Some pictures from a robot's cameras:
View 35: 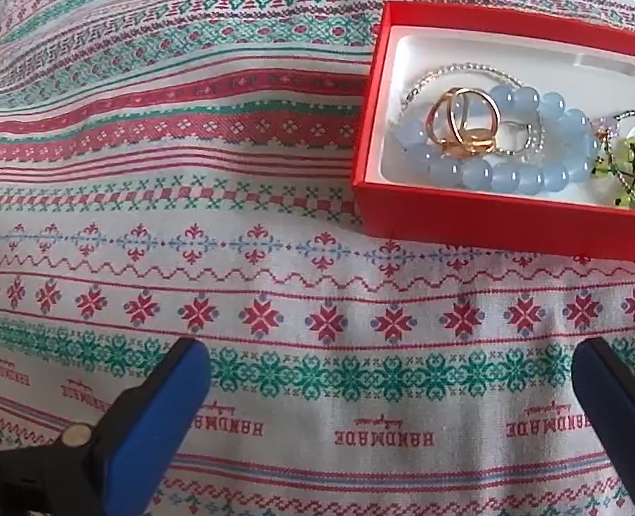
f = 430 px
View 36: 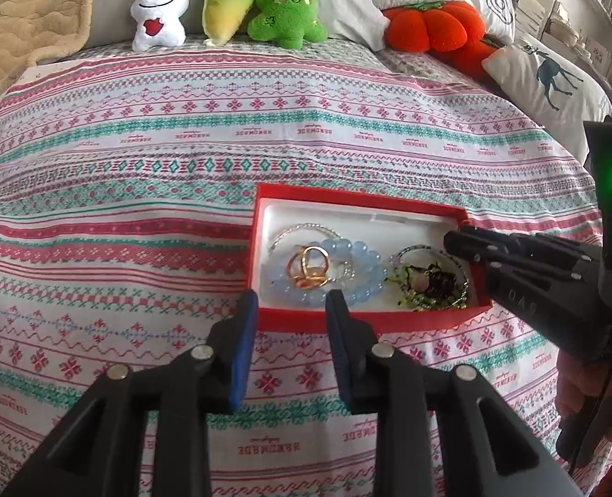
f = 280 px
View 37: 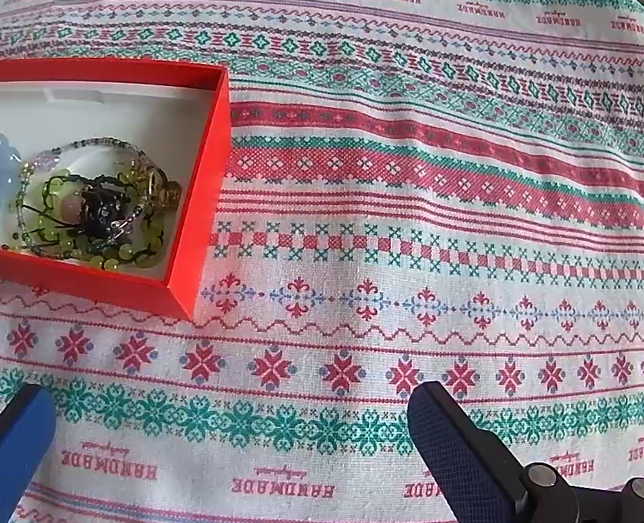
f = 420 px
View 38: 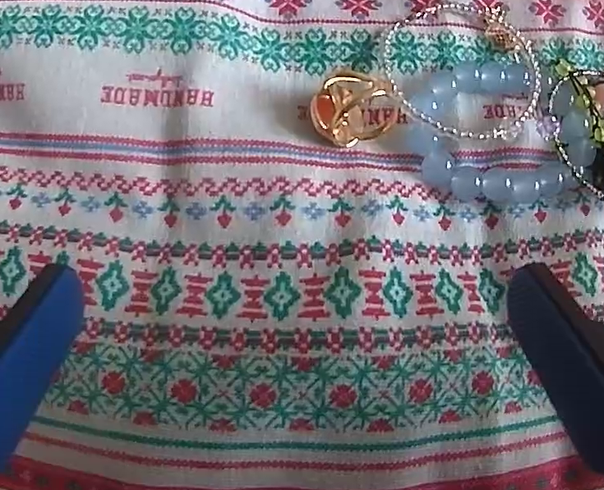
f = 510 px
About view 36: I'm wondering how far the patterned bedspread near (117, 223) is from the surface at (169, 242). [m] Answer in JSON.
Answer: {"answer_m": 0.057}
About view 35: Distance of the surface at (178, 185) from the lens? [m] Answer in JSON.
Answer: {"answer_m": 0.205}
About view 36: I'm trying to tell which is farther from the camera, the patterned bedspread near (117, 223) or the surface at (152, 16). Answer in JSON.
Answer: {"answer": "surface at (152, 16)"}
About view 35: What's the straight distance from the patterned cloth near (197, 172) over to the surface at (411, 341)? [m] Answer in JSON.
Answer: {"answer_m": 0.129}
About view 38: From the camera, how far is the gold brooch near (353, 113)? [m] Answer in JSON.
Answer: {"answer_m": 0.174}
